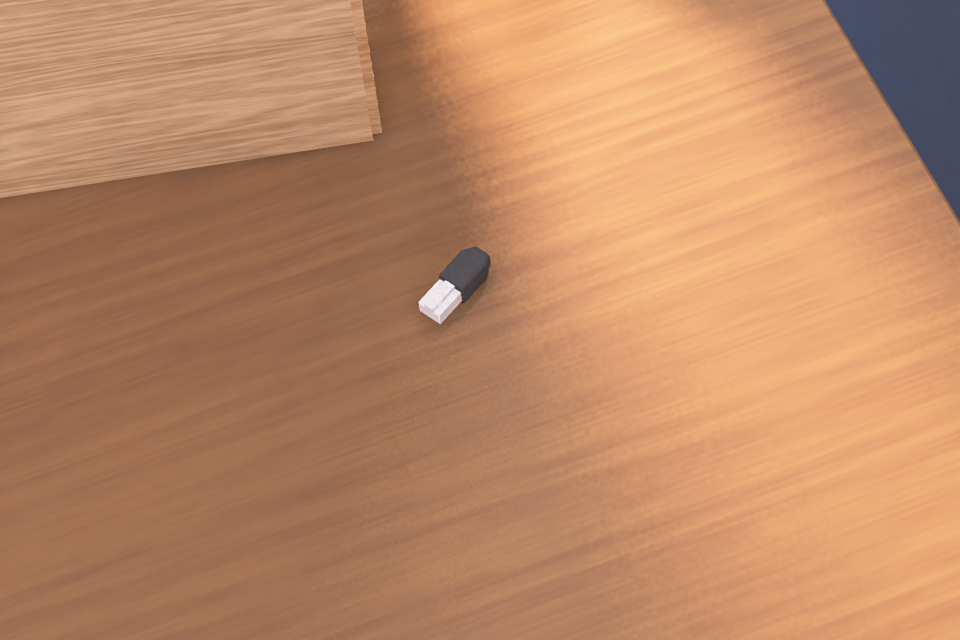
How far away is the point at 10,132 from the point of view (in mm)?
944

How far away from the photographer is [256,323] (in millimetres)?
942

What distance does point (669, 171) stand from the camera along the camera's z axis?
97.1 cm

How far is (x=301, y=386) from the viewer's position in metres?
0.92

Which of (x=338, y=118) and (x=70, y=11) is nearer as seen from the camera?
(x=70, y=11)

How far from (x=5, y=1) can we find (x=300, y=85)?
136 millimetres

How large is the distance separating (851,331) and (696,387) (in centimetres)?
7.1

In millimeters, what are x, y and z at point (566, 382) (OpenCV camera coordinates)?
(37, 26, 918)

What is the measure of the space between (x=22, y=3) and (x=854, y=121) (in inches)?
14.56

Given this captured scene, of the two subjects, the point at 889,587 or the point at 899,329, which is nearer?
the point at 889,587

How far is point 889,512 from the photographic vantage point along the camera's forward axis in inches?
34.55

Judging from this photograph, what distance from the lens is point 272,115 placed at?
0.96 m

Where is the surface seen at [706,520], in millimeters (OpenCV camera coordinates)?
(92, 81, 880)

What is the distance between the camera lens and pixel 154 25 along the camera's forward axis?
89.9 cm

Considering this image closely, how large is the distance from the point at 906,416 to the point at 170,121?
34.1 centimetres

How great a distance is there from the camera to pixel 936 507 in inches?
34.54

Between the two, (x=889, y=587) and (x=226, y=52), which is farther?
(x=226, y=52)

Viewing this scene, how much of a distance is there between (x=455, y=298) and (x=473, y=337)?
18mm

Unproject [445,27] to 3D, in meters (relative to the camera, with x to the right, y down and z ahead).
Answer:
(-0.016, -0.137, 1.022)

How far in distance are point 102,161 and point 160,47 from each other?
8.2 centimetres

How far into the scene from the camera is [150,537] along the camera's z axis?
0.89m
